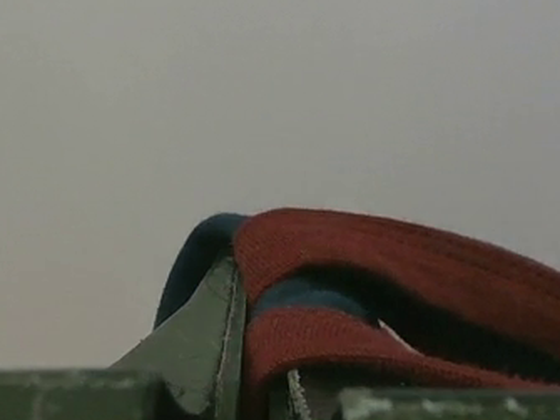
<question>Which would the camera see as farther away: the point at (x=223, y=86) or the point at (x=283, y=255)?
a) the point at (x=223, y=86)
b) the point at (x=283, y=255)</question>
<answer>a)</answer>
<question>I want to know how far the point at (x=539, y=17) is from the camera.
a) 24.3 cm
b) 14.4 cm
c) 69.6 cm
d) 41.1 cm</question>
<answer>d)</answer>
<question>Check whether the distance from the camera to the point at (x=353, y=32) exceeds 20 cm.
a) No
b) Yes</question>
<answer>b)</answer>
